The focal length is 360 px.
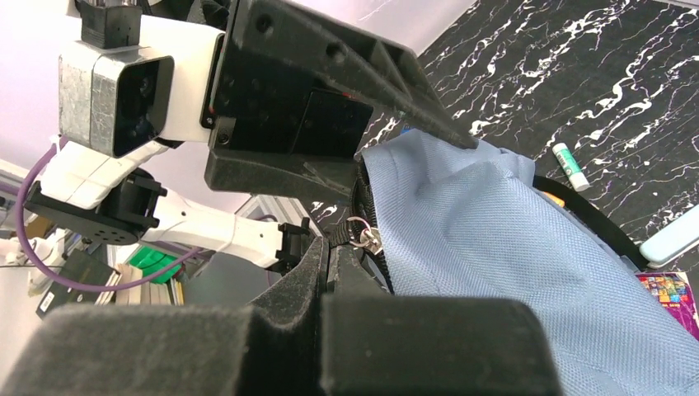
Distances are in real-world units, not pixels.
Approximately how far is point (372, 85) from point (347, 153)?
64mm

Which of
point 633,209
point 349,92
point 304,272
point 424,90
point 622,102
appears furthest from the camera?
point 622,102

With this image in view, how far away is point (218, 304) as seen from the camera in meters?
0.806

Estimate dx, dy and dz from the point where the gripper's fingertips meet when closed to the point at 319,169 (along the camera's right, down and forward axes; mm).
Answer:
(-9, -35, 49)

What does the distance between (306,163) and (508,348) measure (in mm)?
178

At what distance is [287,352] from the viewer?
49 millimetres

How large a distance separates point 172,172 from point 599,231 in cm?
77.9

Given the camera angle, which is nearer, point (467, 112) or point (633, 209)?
point (633, 209)

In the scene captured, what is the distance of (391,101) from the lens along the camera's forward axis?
0.551 ft

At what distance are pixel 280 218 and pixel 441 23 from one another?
58.7 centimetres

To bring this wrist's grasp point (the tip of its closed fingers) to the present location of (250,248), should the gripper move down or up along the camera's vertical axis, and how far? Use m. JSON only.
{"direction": "down", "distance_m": 0.054}

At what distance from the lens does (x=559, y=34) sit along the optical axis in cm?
66.4

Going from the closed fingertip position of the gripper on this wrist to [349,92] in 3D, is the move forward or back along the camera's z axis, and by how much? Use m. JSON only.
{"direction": "forward", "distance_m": 0.021}

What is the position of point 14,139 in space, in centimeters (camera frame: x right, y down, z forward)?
(-60.6, -11.2, 63.8)

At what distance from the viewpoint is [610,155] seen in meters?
0.530

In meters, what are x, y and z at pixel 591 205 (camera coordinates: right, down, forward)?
(0.345, 0.006, 0.506)

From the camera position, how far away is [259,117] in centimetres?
18.6

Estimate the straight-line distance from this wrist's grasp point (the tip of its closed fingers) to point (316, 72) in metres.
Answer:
0.080

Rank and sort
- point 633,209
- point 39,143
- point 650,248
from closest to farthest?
point 650,248 → point 633,209 → point 39,143

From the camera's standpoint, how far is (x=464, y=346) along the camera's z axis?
0.101ft

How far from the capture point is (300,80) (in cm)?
18.3

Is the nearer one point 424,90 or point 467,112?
point 424,90

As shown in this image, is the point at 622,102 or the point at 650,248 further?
the point at 622,102

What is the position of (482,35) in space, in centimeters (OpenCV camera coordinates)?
(28.2, -35.3, 75.5)

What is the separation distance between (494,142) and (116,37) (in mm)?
606

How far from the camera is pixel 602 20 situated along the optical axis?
2.078ft
